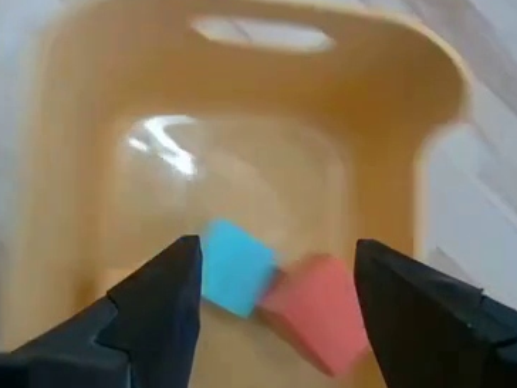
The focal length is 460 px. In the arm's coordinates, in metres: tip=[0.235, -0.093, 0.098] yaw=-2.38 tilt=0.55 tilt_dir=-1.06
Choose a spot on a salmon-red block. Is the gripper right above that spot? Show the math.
Salmon-red block: at (321, 309)
Where the gripper would land: (238, 256)
Offset right in the image ≈ 0.026 m
Offset up in the image ≈ -0.018 m
Image right, in the arm's axes = (cos(yaw), sin(yaw)) = (cos(-2.38), sin(-2.38)) = (-0.724, -0.690)
Image up, in the arm's axes = (-sin(yaw), cos(yaw)) = (0.690, -0.724)
Move = offset right × image right + offset up × image up = 0.026 × (-0.724, -0.690) + (-0.018) × (0.690, -0.724) = (-0.031, -0.005) m
Goal = tip + move = (0.235, -0.093) + (-0.031, -0.005) = (0.204, -0.098) m
Length of the move = √((-0.031)² + (-0.005)²) = 0.031 m
Lined up (within 0.02 m)? 0.031 ≥ 0.02, so no
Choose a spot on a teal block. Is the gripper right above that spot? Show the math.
Teal block: at (235, 265)
Where the gripper would land: (238, 256)
Offset right in the image ≈ -0.001 m
Offset up in the image ≈ -0.003 m
Image right, in the arm's axes = (cos(yaw), sin(yaw)) = (cos(-2.38), sin(-2.38)) = (-0.724, -0.690)
Image up, in the arm's axes = (-sin(yaw), cos(yaw)) = (0.690, -0.724)
Move = offset right × image right + offset up × image up = -0.001 × (-0.724, -0.690) + (-0.003) × (0.690, -0.724) = (-0.001, 0.003) m
Goal = tip + move = (0.235, -0.093) + (-0.001, 0.003) = (0.234, -0.090) m
Length of the move = √((-0.001)² + 0.003²) = 0.003 m
Lined up (within 0.02 m)? 0.003 < 0.02, so yes
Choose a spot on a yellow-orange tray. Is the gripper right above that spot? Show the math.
Yellow-orange tray: at (260, 4)
Where the gripper would land: (238, 256)
Offset right in the image ≈ 0.000 m
Offset up in the image ≈ 0.080 m
Image right, in the arm's axes = (cos(yaw), sin(yaw)) = (cos(-2.38), sin(-2.38)) = (-0.724, -0.690)
Image up, in the arm's axes = (-sin(yaw), cos(yaw)) = (0.690, -0.724)
Move = offset right × image right + offset up × image up = 0.000 × (-0.724, -0.690) + 0.080 × (0.690, -0.724) = (0.055, -0.058) m
Goal = tip + move = (0.235, -0.093) + (0.055, -0.058) = (0.290, -0.151) m
Length of the move = √(0.055² + (-0.058)²) = 0.080 m
Lined up (within 0.02 m)? 0.080 ≥ 0.02, so no
